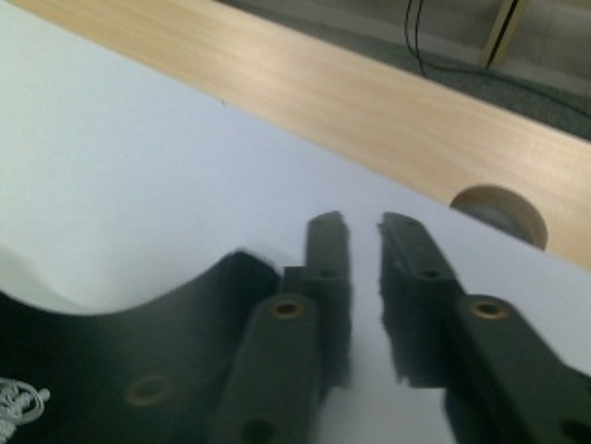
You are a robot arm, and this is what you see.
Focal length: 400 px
Which of the two, point (x=91, y=54) or the black fabric @ (x=74, y=361), is further from the camera? Tell me briefly. Looks like point (x=91, y=54).
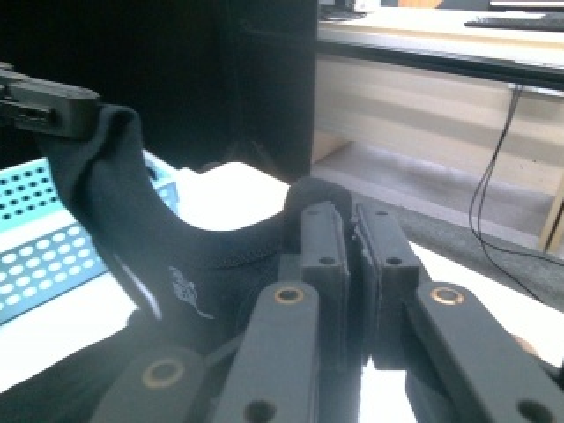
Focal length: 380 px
Which of the two, point (x=557, y=224) or point (x=379, y=198), is further from the camera? Tell me briefly. Looks like point (x=379, y=198).
